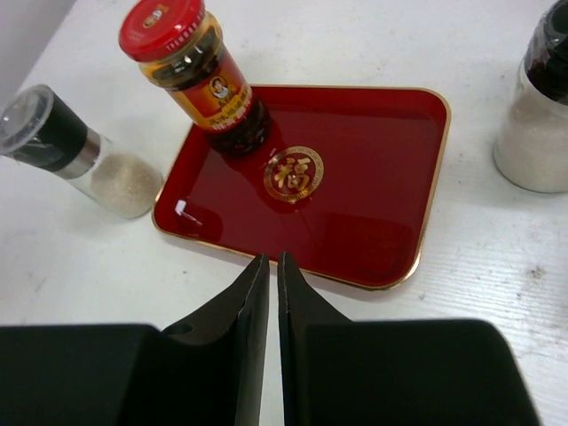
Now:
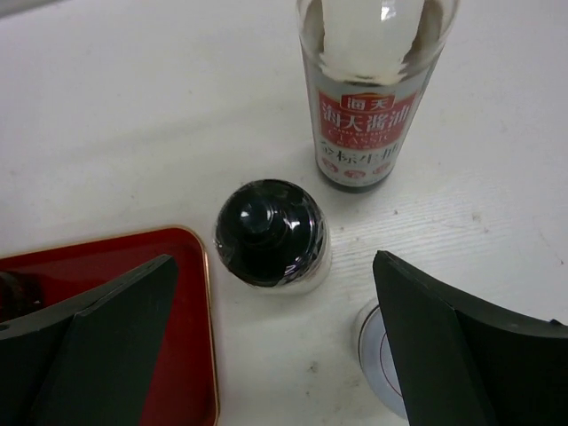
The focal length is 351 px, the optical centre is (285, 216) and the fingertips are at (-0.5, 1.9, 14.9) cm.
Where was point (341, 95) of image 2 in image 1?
out of view
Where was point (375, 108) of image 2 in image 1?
out of view
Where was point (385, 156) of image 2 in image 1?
out of view
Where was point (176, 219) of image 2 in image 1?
[424, 86]
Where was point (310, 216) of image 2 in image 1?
out of view
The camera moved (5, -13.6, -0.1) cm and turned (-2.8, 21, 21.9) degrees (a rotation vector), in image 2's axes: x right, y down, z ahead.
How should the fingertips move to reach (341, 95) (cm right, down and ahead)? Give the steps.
Same point in image 1: out of view, so can't triangulate
Estimated depth: about 15.7 cm
Right of the camera = (x - centre x) * depth / focal length = (341 - 285) * 15.7 / 351 = 2.5 cm
Down from the camera = (y - centre y) * depth / focal length = (95 - 216) * 15.7 / 351 = -5.4 cm
From the fingertips = (right, down, depth) - fingertips = (2.5, -5.4, 15.7) - (-0.5, 1.9, 14.9) = (3.0, -7.3, 0.8) cm
Between the fingers? no
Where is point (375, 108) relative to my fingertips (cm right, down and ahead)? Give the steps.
Same point in image 1: out of view, so can't triangulate
Estimated depth: about 16.2 cm
Right of the camera = (x - centre x) * depth / focal length = (375 - 285) * 16.2 / 351 = 4.2 cm
Down from the camera = (y - centre y) * depth / focal length = (108 - 216) * 16.2 / 351 = -5.0 cm
From the fingertips = (right, down, depth) - fingertips = (4.2, -5.0, 16.2) - (-0.5, 1.9, 14.9) = (4.7, -6.9, 1.3) cm
Between the fingers? no
